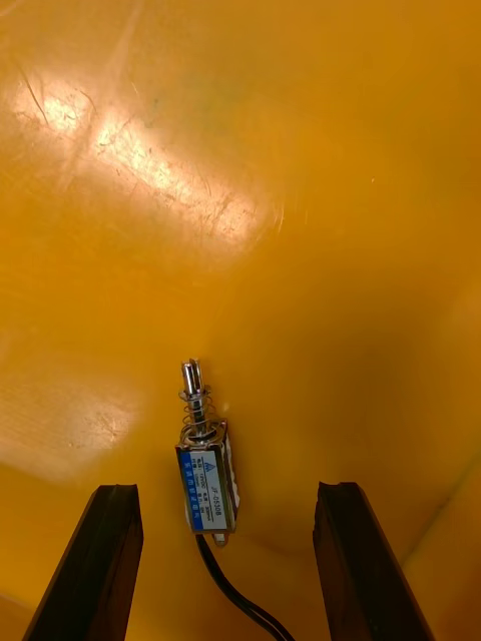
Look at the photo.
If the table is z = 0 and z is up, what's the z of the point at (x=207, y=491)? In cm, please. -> Approx. 1.7 centimeters.
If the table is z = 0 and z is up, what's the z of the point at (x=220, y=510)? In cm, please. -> Approx. 1.7 centimeters.
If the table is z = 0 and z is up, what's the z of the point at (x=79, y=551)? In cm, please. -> Approx. 5.0 centimeters.
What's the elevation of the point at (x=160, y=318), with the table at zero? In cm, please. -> Approx. 0.0 centimeters.
